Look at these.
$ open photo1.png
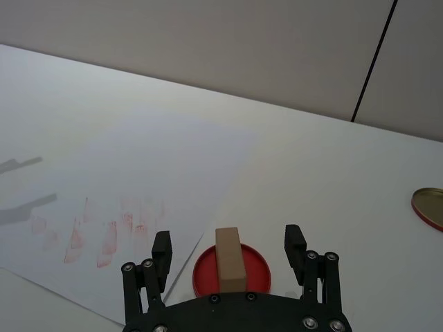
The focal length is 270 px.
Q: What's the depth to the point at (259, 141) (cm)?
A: approximately 39.4 centimetres
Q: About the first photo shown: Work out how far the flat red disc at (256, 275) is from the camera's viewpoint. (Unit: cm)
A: approximately 23.6 centimetres
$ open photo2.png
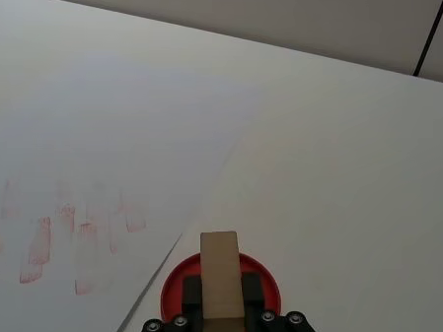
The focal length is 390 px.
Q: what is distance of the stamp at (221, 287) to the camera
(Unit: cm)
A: approximately 16.8 centimetres
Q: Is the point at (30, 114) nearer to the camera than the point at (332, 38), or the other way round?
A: the point at (30, 114)
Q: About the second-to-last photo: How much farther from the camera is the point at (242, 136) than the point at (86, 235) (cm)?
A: approximately 13.7 centimetres
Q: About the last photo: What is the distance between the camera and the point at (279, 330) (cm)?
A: approximately 14.2 centimetres
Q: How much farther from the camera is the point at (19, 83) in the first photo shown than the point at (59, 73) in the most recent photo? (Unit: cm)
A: 11.7 centimetres
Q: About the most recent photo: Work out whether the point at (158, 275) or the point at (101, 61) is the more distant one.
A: the point at (101, 61)
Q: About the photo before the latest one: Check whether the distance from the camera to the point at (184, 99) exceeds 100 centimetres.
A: nope
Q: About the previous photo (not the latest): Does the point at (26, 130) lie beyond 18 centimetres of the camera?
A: yep
